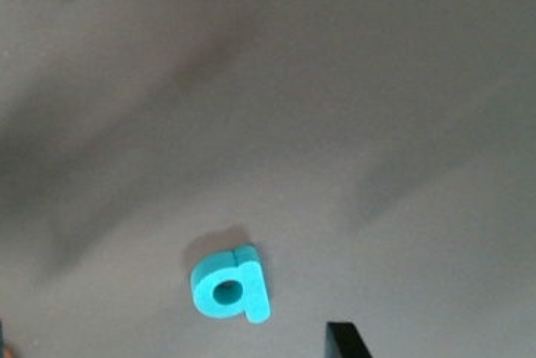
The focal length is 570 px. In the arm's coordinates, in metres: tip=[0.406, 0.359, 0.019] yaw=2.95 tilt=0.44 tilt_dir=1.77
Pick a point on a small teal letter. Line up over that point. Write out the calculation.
Small teal letter: pixel (227, 280)
Going straight down, the gripper lands at: (157, 267)
Error right in the picture ≈ 0.023 m
Error up in the picture ≈ -0.010 m
Picture right, in the arm's axes = (cos(yaw), sin(yaw)) = (cos(2.95), sin(2.95)) = (-0.982, 0.190)
Picture up, in the arm's axes = (-sin(yaw), cos(yaw)) = (-0.190, -0.982)
Move = error right × picture right + error up × picture up = 0.023 × (-0.982, 0.190) + (-0.010) × (-0.190, -0.982) = (-0.021, 0.014) m
New position = tip + move = (0.406, 0.359) + (-0.021, 0.014) = (0.385, 0.373) m
Length of the move = √((-0.021)² + 0.014²) = 0.025 m
Lined up already (within 0.02 m)? 0.025 ≥ 0.02, so no
